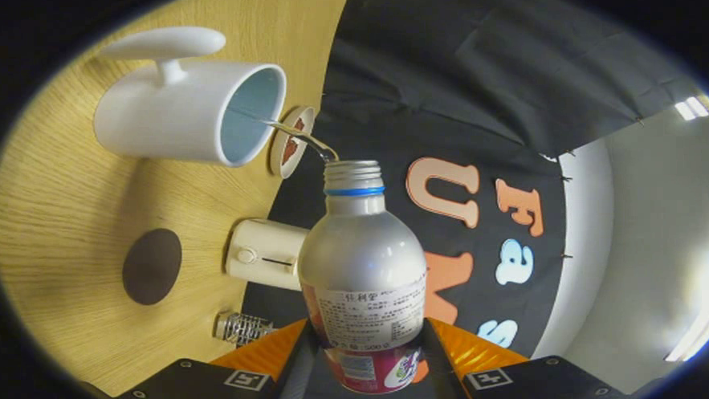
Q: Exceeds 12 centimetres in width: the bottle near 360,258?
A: No.
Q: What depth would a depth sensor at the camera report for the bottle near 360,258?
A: 10.4 centimetres.
